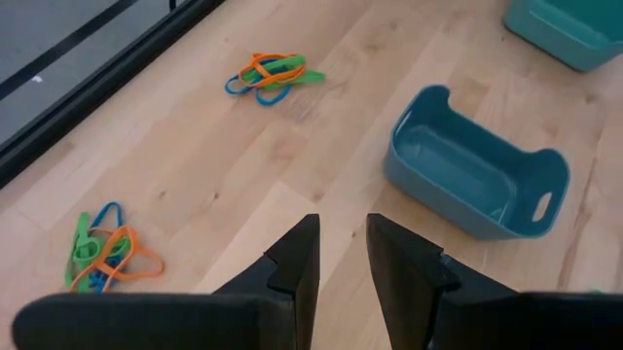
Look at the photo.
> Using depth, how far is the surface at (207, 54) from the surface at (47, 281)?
Close to 27.8 cm.
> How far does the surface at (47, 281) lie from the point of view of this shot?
Approximately 26.7 cm.
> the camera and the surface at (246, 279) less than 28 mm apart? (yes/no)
No
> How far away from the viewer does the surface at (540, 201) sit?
Around 31.2 cm.
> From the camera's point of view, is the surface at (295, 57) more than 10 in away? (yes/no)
Yes
